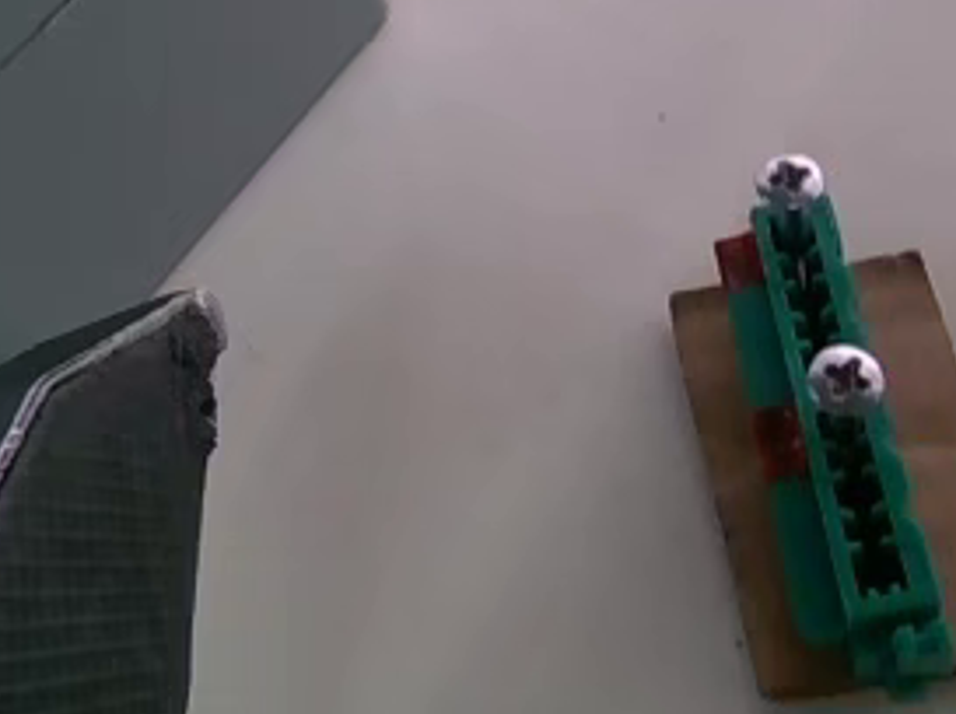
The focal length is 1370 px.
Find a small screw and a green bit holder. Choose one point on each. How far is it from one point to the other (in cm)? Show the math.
Small screw: pixel (845, 376), depth ~ 12.0 cm
Green bit holder: pixel (859, 561), depth ~ 11.5 cm
Offset across the image ~ 1.5 cm
Depth offset = 12.0 - 11.5 = 0.5 cm
Total distance = sqrt(offset across the image**2 + depth offset**2) = sqrt(1.5**2 + 0.5**2) = 1.6 cm
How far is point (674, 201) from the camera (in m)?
0.153
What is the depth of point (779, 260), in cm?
13.0
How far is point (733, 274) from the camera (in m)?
0.136
